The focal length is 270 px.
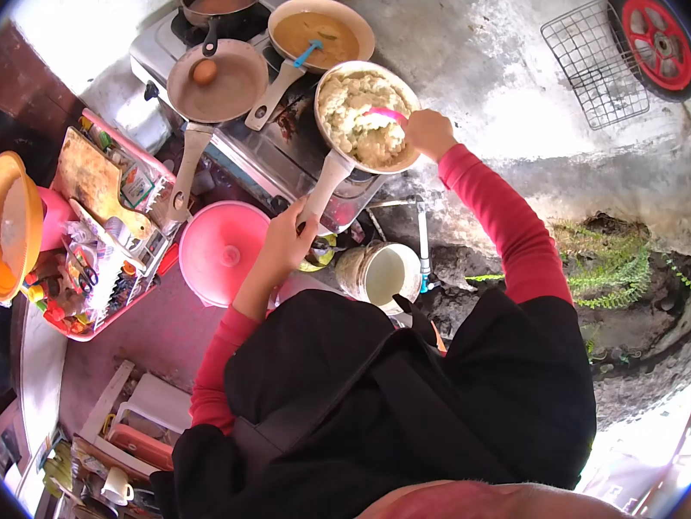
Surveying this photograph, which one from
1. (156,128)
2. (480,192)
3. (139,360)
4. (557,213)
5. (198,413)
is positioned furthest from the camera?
(139,360)

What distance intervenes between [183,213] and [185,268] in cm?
44.2

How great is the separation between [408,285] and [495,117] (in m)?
0.82

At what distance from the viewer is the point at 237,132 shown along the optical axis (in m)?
0.50

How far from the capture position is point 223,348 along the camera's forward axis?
1.026 ft

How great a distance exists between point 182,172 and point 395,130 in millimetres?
404

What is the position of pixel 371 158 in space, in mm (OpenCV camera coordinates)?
(52, -198, 499)

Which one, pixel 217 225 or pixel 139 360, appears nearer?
pixel 217 225

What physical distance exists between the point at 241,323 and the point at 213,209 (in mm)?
570

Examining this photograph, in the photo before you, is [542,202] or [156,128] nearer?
[542,202]

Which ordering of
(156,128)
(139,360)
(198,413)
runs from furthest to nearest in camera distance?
(139,360), (156,128), (198,413)

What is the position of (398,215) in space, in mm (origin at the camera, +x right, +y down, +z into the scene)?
(254, -208, 1255)

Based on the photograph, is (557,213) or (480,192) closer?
(480,192)

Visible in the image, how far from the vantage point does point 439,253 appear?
121.6 cm

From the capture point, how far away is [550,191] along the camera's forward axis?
0.62 meters

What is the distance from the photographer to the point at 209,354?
0.31 m

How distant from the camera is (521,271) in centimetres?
26.3

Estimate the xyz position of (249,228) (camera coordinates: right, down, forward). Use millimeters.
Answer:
(-292, -93, 768)

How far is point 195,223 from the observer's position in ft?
2.41

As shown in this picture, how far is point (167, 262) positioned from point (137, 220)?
71.4cm

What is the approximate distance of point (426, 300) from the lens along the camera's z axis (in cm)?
136.2

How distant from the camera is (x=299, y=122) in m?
0.50

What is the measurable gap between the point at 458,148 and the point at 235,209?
665 millimetres
